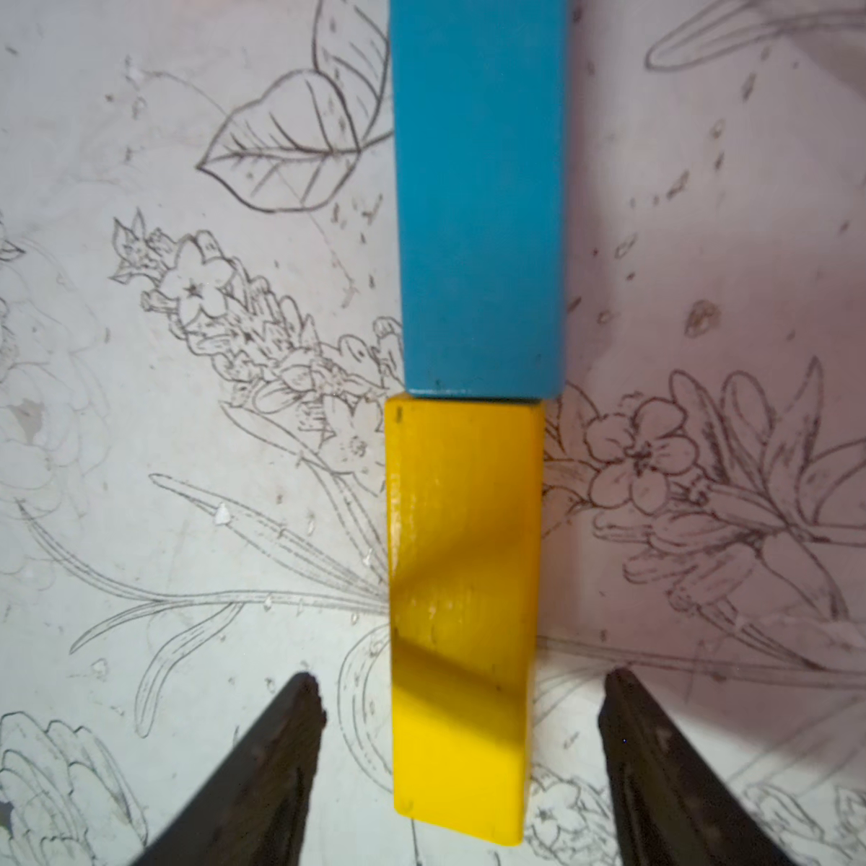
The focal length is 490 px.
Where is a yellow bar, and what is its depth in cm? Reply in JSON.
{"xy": [465, 452], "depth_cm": 9.0}
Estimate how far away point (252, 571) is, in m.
0.129
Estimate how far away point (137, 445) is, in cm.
13.3
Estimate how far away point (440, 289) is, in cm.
8.7
